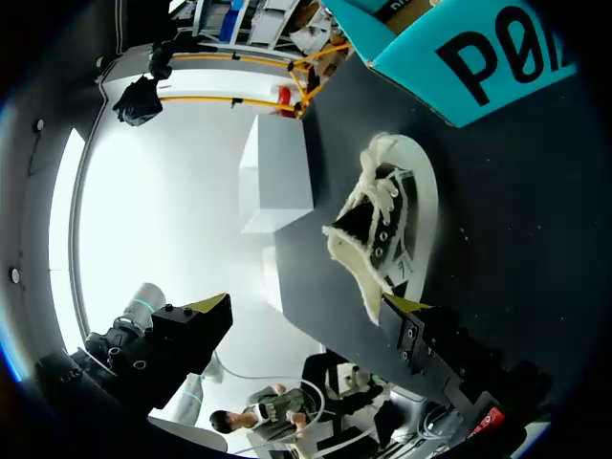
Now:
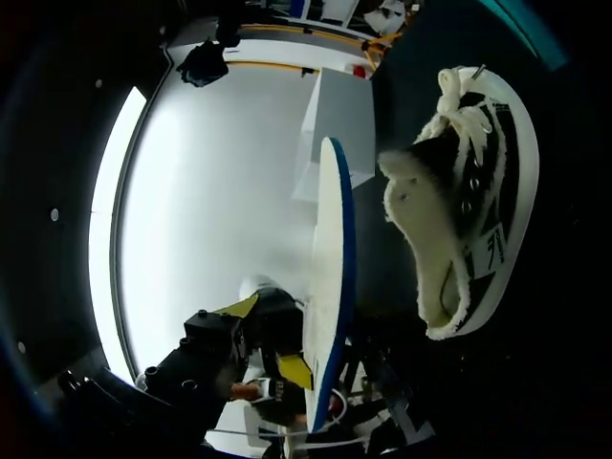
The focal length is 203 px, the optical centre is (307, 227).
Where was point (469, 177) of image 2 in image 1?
[379, 234]
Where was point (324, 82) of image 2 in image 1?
[261, 127]
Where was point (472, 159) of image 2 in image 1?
[382, 221]
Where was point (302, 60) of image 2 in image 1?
[231, 89]
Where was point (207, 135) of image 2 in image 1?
[147, 176]
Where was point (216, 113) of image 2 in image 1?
[153, 152]
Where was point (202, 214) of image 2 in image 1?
[154, 258]
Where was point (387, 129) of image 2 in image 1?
[320, 170]
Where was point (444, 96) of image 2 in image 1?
[364, 173]
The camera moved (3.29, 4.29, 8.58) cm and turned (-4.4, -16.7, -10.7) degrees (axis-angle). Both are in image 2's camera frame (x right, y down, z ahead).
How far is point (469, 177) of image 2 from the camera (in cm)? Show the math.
Match in image 1: (379, 234)
Lens distortion: too large to triangulate
Depth ≈ 9.2 cm
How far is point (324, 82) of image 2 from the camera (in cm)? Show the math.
Match in image 1: (261, 127)
Lens distortion: too large to triangulate
Depth ≈ 39.6 cm
